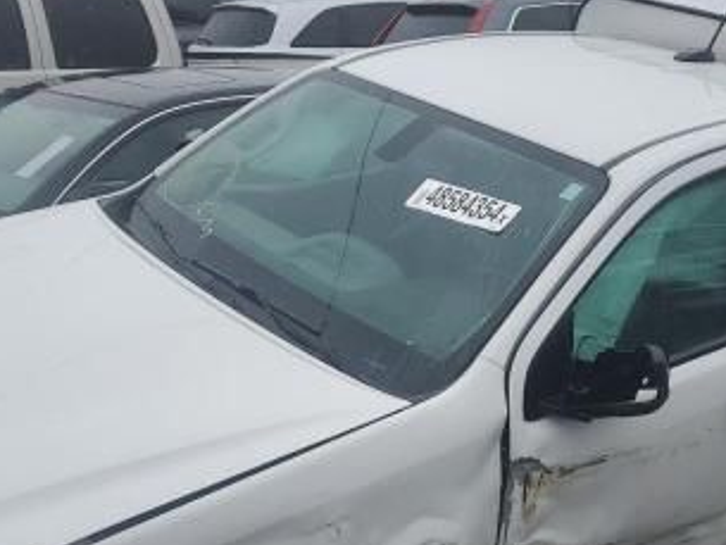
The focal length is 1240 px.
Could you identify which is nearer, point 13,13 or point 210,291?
point 210,291

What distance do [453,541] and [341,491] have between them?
378 mm

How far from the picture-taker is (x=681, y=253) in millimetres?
3341

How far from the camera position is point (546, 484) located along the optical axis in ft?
9.86

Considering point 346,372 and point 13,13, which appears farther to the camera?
point 13,13

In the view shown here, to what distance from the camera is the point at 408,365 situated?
2.91 metres

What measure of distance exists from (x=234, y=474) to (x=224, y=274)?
39.3 inches

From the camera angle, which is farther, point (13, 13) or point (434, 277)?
point (13, 13)

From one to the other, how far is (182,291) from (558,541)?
119cm

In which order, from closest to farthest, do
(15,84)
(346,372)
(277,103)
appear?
1. (346,372)
2. (277,103)
3. (15,84)

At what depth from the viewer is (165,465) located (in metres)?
2.50

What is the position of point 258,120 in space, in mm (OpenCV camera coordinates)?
(-345, -500, 4180)

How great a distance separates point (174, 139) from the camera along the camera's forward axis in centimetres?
559

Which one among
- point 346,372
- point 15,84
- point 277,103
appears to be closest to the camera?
point 346,372

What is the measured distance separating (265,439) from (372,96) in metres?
1.64

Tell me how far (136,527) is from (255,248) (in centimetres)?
127

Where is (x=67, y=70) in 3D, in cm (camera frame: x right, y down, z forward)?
(-181, -123, 783)

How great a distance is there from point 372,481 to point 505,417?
16.0 inches

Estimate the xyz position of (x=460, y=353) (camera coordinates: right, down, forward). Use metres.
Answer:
(0.23, 0.19, 2.91)

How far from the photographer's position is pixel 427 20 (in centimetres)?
1033

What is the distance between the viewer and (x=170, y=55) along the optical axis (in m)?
8.22

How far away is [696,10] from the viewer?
464 cm

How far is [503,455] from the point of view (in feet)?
9.47
